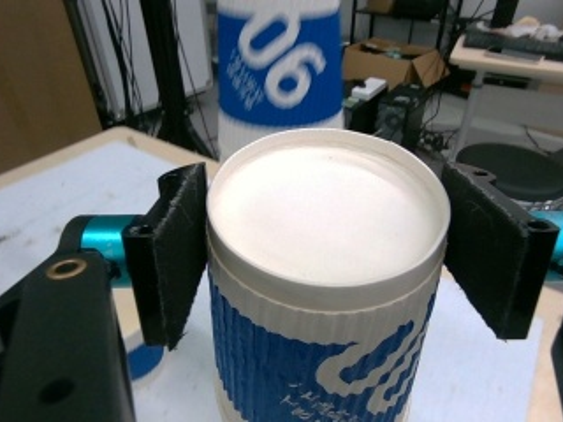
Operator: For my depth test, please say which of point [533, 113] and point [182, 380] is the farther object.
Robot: point [533, 113]
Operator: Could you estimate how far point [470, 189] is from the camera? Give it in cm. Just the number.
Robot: 9
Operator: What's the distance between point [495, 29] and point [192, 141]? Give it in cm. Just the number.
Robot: 134
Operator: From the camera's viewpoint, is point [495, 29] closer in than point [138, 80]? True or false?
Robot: true
